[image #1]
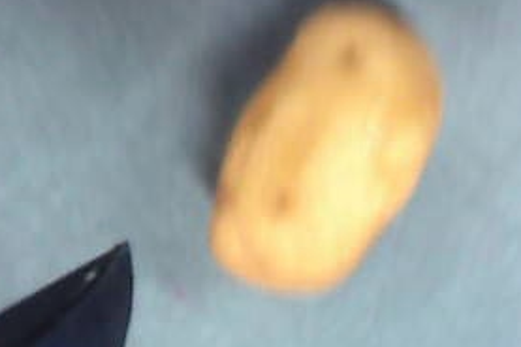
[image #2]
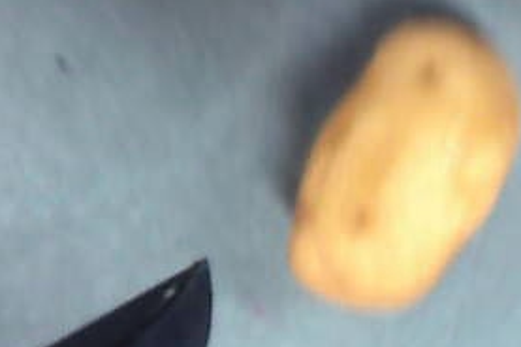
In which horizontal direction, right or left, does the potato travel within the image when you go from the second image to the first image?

Left

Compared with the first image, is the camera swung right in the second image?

No

